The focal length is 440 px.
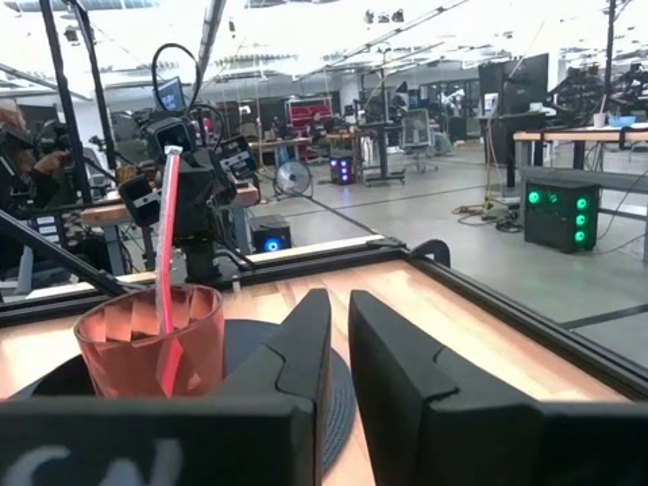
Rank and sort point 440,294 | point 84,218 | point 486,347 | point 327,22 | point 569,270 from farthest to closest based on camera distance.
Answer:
point 327,22
point 569,270
point 84,218
point 440,294
point 486,347

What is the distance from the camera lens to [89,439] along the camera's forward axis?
0.03 m

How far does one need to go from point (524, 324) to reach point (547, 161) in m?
3.54

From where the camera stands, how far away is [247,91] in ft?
17.06

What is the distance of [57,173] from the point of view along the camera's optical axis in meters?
2.15

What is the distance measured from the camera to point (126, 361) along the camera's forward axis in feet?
0.76

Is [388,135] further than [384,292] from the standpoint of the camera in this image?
Yes

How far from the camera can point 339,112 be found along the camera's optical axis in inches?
214.36

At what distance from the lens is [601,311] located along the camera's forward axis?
2299 mm

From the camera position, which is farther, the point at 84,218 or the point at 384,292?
the point at 84,218

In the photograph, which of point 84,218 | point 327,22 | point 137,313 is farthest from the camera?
point 327,22

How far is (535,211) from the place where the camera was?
3304 mm

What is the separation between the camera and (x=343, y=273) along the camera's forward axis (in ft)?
2.65

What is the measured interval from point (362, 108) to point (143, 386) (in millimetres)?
5493

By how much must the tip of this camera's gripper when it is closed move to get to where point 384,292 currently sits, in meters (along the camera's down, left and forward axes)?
(0.061, -0.090, 0.595)

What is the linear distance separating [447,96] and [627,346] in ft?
13.01

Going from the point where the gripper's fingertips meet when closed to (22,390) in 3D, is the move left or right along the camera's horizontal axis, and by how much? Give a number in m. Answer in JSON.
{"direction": "left", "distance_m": 0.363}

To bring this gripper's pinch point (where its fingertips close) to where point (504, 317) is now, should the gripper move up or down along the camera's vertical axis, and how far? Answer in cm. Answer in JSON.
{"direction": "down", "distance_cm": 7.9}

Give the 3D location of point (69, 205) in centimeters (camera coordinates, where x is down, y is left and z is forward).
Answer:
(-17.7, 121.7, 200.6)

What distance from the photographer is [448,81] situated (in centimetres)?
530.0

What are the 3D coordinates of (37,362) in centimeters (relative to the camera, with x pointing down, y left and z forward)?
(16.2, 38.9, 56.7)

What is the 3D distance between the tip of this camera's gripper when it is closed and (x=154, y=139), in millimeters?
539

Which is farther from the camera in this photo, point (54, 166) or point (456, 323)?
point (54, 166)

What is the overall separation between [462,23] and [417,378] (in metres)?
5.86

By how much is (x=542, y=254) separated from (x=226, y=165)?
9.908 ft

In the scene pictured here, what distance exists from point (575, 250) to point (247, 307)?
118.87 inches

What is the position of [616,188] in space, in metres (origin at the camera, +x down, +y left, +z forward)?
(-0.358, -1.906, 2.935)
